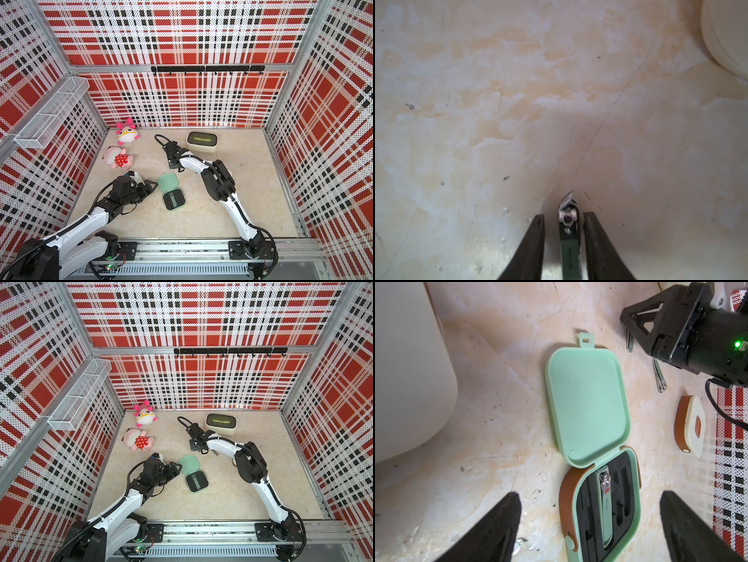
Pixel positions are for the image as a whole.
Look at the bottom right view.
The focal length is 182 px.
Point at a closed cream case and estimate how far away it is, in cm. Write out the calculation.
Pixel: (690, 425)
Endpoints: (686, 452), (693, 395)
Apparent span = √((693 - 686)² + (452 - 395)²) = 57 px
Real span ≈ 11.1 cm
Depth = focal length × real span / apparent span = 182 × 11.1 / 57 = 35.4 cm
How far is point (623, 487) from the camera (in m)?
0.22
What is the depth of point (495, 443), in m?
0.13
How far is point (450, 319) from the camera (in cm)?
11.2
